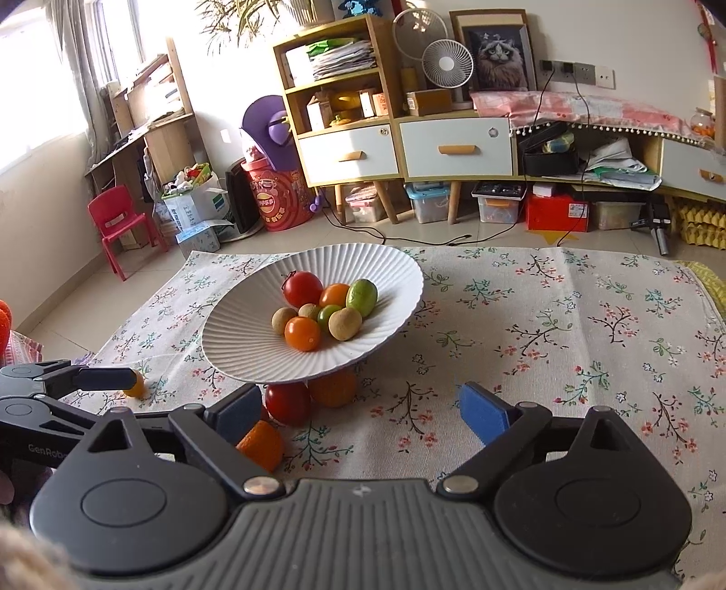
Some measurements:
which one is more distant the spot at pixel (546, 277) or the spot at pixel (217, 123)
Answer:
spot at pixel (217, 123)
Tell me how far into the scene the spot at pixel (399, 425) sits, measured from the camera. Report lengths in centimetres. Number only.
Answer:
22.4
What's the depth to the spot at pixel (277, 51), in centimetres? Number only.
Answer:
91.7
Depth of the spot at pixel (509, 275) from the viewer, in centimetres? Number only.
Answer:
32.6
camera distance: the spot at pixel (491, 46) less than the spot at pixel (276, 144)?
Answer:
Yes.
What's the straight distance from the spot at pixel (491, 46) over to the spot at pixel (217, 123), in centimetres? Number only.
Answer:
136.5
